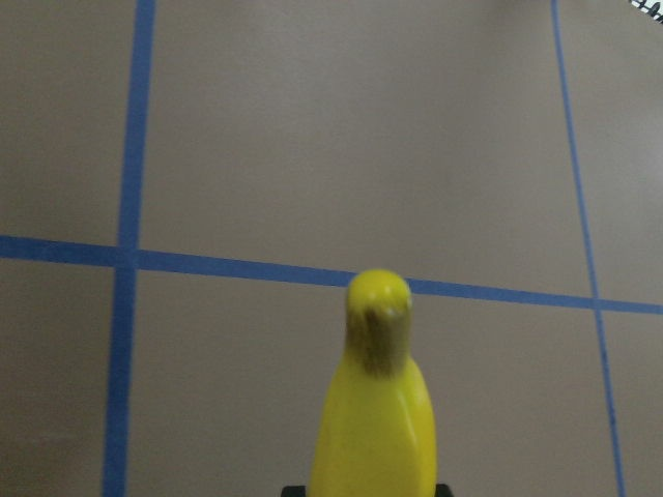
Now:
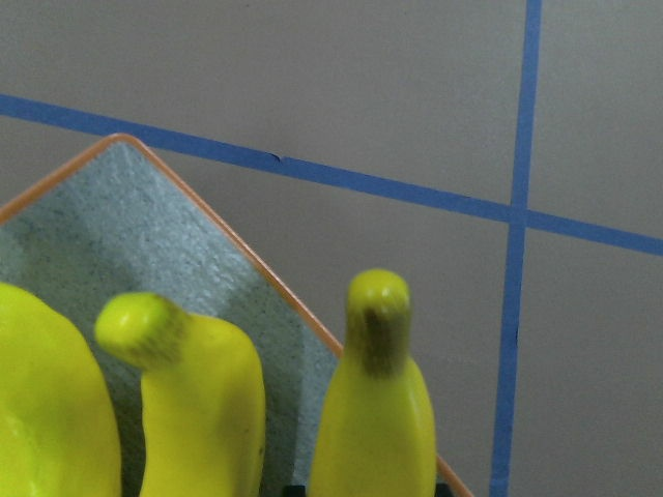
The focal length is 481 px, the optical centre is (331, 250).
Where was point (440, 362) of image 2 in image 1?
hidden
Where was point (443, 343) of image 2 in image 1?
hidden
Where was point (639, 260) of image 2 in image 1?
[555, 311]
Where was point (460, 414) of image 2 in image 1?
hidden
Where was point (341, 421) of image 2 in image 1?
moved
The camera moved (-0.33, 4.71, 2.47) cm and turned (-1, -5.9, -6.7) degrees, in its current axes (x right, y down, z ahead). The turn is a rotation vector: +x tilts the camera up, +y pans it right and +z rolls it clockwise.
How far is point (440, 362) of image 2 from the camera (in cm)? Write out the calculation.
Match in image 1: hidden, so can't triangulate
Estimated depth ~ 23.7 cm
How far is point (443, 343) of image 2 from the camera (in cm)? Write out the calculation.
Match in image 1: hidden, so can't triangulate
Estimated depth ~ 23.9 cm
